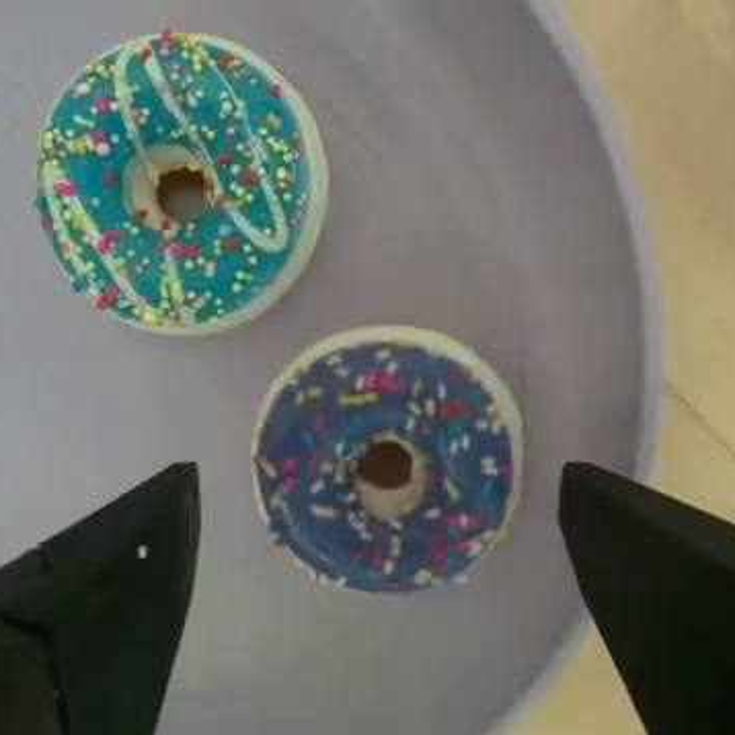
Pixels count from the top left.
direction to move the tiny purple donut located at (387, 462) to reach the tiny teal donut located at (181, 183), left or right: left
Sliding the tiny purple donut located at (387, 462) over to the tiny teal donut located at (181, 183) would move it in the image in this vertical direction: up.
